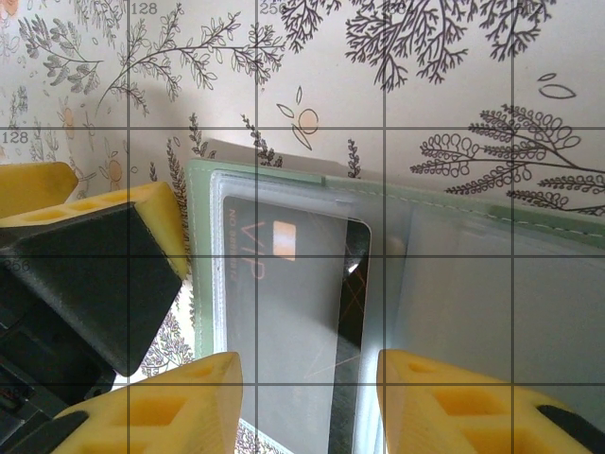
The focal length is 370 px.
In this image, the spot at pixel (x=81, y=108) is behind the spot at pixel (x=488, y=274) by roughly 4.5 in.
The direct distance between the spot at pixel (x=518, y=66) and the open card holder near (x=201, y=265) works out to 4.8 in.
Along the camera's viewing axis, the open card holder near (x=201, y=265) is 5.8 in out.
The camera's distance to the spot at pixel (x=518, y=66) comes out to 3.0 in.
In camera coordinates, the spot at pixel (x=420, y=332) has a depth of 3.8 in.
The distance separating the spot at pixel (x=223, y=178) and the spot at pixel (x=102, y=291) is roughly 2.1 in.
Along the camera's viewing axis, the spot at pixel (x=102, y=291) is 4.4 in out.
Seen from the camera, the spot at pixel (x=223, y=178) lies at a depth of 5.1 in.
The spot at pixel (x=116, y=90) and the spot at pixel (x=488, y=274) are 7.0 in apart.
